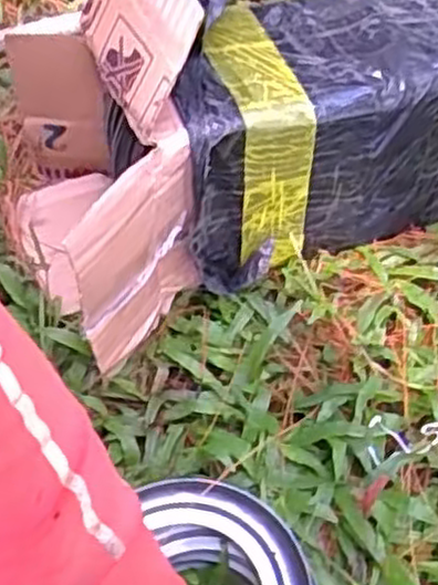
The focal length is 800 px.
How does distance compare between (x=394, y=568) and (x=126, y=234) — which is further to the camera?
(x=126, y=234)

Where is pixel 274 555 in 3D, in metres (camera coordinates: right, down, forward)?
(0.031, 0.148, 0.432)

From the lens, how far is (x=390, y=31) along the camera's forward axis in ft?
1.872

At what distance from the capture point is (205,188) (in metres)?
0.525

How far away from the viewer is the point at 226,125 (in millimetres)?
510

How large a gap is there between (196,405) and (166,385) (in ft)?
0.105

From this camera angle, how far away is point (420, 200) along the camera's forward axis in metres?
0.623

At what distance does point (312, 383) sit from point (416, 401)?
0.236 ft

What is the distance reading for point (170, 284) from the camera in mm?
570

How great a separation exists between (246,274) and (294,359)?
0.232 ft

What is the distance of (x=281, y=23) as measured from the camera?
577 mm

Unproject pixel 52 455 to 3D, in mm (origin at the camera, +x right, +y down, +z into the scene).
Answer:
(-65, 65, 316)

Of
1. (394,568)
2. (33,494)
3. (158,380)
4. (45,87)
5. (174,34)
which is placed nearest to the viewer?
(33,494)

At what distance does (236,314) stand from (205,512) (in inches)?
7.01

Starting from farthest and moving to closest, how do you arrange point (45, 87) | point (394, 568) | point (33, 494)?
point (45, 87)
point (394, 568)
point (33, 494)

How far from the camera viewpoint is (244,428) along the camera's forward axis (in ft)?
1.668

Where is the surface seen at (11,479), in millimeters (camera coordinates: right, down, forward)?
(-78, 71, 302)

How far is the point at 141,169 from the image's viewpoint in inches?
19.17

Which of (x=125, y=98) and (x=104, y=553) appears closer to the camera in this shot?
(x=104, y=553)

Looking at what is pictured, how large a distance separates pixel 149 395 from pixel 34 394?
22.7 cm

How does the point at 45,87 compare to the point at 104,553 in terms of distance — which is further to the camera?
the point at 45,87

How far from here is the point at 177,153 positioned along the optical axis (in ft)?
1.649
